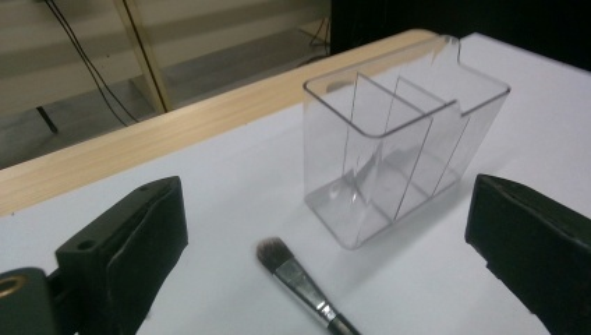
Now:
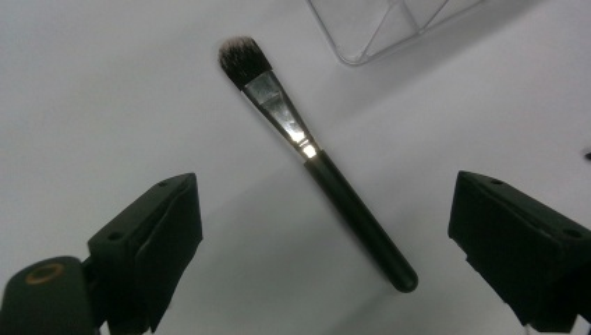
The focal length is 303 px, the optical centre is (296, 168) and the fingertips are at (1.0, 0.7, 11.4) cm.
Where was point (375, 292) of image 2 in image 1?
out of view
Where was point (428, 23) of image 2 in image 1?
[396, 215]
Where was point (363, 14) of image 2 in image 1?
[351, 215]
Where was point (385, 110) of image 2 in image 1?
[383, 278]
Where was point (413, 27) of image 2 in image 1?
[387, 219]
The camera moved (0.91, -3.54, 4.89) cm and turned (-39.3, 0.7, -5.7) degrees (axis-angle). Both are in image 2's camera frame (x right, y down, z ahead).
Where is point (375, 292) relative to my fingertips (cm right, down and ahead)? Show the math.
Match in image 1: out of view, so can't triangulate
Depth by eye ≈ 14.0 cm
Right of the camera = (x − centre x) × depth ÷ focal length = (375 − 296) × 14.0 ÷ 303 = 3.7 cm
Down from the camera = (y − centre y) × depth ÷ focal length = (292 − 168) × 14.0 ÷ 303 = 5.7 cm
From the fingertips = (right, down, depth) − fingertips = (3.7, 5.7, 14.0) − (1.0, 0.7, 11.4) = (2.7, 5.0, 2.6) cm
Would the fingertips close on that exact spot? no
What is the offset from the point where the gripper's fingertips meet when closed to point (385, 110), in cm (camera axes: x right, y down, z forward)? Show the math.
Match in image 1: (383, 278)
Lens distortion: small
With the camera's turn undone = (383, 278) rotated by (39.3, -0.7, 5.7) degrees = (377, 70)
Disparity in y = 70 − 110 = -40 px
Pixels from centre = 70 − 168 = -98 px
Depth = (focal length × move down − pixels from centre × move ahead) ÷ disparity = (303 × (-3.54) − (-98) × 4.89) ÷ (-40) = (-1072.62 − (-479.22)) ÷ (-40) = -593.4 ÷ (-40) = 14.8 cm
Right of the camera = (x − centre x) × depth ÷ focal length = (385 − 296) × 14.8 ÷ 303 = 4.3 cm
Down from the camera = (y − centre y) × depth ÷ focal length = (110 − 168) × 14.8 ÷ 303 = -2.8 cm
From the fingertips = (right, down, depth) − fingertips = (4.3, -2.8, 14.8) − (1.0, 0.7, 11.4) = (3.3, -3.5, 3.4) cm
Would the fingertips close on that exact spot? no
